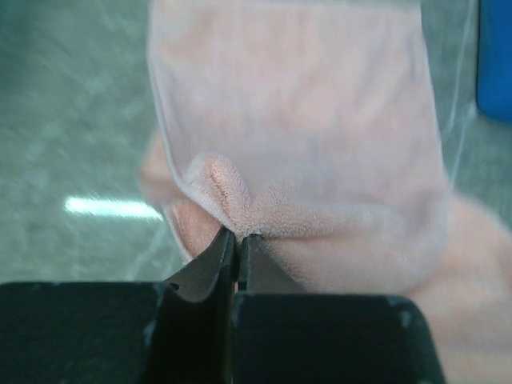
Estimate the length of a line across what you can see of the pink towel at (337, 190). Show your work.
Physical size ≈ 36.6 cm
Opposite edges: (141, 185), (456, 194)
Apparent size = √((456 - 141)² + (194 - 185)²) = 315 px
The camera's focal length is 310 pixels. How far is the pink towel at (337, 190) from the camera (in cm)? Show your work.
Distance from the camera = focal length × physical size / apparent size = 310 × 36.6 / 315 = 36.0 cm
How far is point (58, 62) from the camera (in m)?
0.32
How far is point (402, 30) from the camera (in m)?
0.41
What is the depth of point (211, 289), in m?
0.07
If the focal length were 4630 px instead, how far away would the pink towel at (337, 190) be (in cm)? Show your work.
Distance from the camera = focal length × physical size / apparent size = 4630 × 36.6 / 315 = 538.0 cm
